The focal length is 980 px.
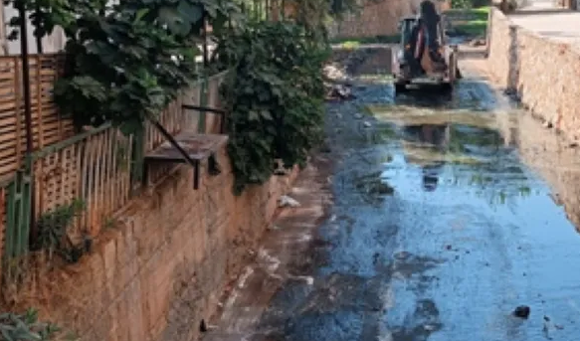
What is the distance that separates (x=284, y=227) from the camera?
1565cm

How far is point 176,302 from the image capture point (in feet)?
32.3

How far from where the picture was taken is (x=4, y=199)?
6.36 meters

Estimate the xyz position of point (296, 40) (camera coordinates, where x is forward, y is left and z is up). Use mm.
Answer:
(14827, -104, 1968)

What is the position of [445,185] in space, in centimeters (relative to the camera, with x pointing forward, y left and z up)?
(1897, -301, -29)

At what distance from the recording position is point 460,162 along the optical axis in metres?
21.4

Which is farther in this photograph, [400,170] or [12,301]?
[400,170]

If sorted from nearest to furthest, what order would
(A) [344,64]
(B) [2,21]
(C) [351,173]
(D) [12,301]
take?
(D) [12,301] → (B) [2,21] → (C) [351,173] → (A) [344,64]

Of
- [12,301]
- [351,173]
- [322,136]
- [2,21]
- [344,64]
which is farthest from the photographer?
[344,64]

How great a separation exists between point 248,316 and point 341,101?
2029 cm

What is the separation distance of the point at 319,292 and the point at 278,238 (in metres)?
2.72

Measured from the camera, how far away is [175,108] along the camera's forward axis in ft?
36.1

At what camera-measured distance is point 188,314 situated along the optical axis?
1031 cm

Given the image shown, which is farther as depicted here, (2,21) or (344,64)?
(344,64)

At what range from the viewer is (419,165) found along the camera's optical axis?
21.1 m

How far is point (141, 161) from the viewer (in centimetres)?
937

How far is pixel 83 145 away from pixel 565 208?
11318 mm

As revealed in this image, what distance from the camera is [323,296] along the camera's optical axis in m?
12.2

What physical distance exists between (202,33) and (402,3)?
52.3m

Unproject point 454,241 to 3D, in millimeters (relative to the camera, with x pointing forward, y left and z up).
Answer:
(14806, -2478, -1069)

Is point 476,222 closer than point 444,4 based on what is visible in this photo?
Yes

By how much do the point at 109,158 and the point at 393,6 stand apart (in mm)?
52713

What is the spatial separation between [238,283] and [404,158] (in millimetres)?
10000
